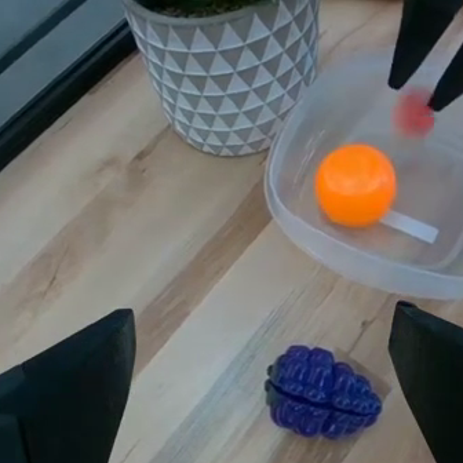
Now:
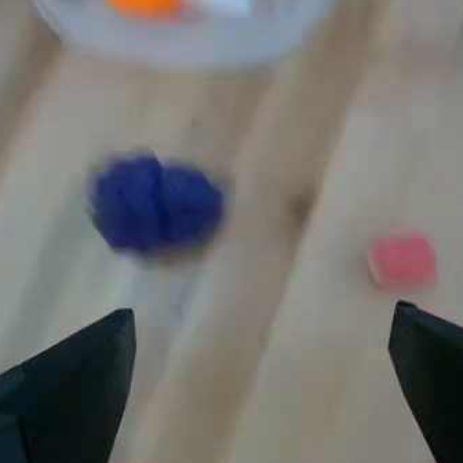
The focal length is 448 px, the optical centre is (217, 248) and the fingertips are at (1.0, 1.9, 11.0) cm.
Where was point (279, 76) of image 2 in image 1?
[448, 310]
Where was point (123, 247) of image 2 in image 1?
[286, 426]
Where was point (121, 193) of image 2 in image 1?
[300, 375]
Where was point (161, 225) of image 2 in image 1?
[327, 417]
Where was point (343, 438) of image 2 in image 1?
out of view
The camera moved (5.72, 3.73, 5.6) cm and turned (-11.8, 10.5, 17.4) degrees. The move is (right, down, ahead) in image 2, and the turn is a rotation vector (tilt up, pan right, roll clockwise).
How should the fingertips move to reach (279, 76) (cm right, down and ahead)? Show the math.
In image 1: (448, 310)
Lens distortion: small
Corrected for the turn = (448, 310) rotated by (11.8, -10.5, -17.4) degrees = (348, 162)
Parallax in y = 162 - 76 = 86 px
Pixels from centre = 162 - 248 = -86 px
Depth = (focal length * move down - pixels from centre * move ahead) / parallax = (448 * 3.73 - (-86) * 5.6) / 86 = (1671.04 - (-481.6)) / 86 = 2152.64 / 86 = 25.0 cm
Right of the camera = (x - centre x) * depth / focal length = (279 - 217) * 25.0 / 448 = 3.5 cm
Down from the camera = (y - centre y) * depth / focal length = (76 - 248) * 25.0 / 448 = -9.6 cm
From the fingertips = (right, down, depth) - fingertips = (3.5, -9.6, 25.0) - (1.0, 1.9, 11.0) = (2.5, -11.5, 14.0) cm
Between the fingers? no
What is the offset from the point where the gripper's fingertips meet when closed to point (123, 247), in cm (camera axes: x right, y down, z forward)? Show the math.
In image 1: (286, 426)
Lens distortion: small
Corrected for the turn = (286, 426) rotated by (11.8, -10.5, -17.4) degrees = (236, 310)
Parallax in x = 236 - 123 = 113 px
Pixels from centre = 236 - 217 = 19 px
Depth = (focal length * move right - pixels from centre * move ahead) / parallax = (448 * 5.72 - 19 * 5.6) / 113 = (2562.56 - 106.4) / 113 = 2456.16 / 113 = 21.7 cm
Right of the camera = (x - centre x) * depth / focal length = (123 - 217) * 21.7 / 448 = -4.6 cm
Down from the camera = (y - centre y) * depth / focal length = (247 - 248) * 21.7 / 448 = 0.0 cm
From the fingertips = (right, down, depth) - fingertips = (-4.6, 0.0, 21.7) - (1.0, 1.9, 11.0) = (-5.6, -1.9, 10.7) cm
Between the fingers? no
